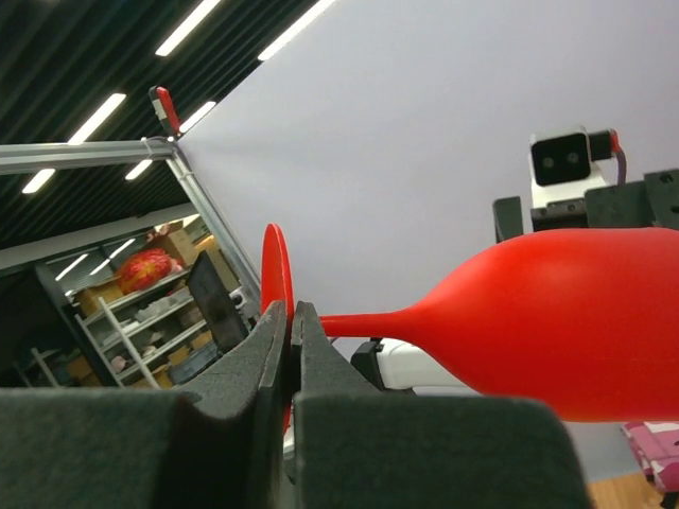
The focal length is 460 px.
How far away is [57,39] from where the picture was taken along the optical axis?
6.903 ft

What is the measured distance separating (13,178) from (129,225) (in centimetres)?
180.7

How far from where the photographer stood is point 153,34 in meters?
2.499

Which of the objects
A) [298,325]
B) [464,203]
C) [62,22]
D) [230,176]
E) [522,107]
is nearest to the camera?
[298,325]

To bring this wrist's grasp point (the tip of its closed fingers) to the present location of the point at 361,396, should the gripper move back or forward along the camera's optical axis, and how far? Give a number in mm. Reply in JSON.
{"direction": "back", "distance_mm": 114}

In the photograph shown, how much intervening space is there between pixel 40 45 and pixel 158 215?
10.573 feet

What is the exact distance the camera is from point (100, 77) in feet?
8.422

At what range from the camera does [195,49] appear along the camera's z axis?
298.5cm

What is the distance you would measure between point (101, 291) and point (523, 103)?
449.4cm

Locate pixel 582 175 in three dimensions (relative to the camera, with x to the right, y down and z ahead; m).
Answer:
(0.197, -0.064, 0.379)

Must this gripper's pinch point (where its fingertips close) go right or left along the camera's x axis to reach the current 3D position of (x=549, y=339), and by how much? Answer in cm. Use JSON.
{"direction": "right", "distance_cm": 8.5}

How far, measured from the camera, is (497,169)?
76.6 centimetres

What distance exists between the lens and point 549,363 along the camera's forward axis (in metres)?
0.158

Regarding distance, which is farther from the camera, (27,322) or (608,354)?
(27,322)

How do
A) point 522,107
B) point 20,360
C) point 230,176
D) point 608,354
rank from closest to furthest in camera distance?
1. point 608,354
2. point 522,107
3. point 230,176
4. point 20,360

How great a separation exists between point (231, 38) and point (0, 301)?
3261 millimetres

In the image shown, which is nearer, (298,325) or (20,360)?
(298,325)

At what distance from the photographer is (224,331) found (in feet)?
3.044

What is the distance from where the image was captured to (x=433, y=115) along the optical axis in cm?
77.4

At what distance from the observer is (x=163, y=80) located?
307.7cm

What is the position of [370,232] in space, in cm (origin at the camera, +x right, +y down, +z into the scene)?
(5.7, -4.1, 86.3)

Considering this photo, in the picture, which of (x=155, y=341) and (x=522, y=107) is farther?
(x=155, y=341)

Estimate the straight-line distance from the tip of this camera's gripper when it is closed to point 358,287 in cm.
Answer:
75.5

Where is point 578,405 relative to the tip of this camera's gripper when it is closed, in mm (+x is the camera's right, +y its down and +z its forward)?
(98, 34, 13)

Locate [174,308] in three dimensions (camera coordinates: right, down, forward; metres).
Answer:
(-1.707, 0.552, 4.614)

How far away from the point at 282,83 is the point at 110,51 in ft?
6.923

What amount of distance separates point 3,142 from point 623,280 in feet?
10.655
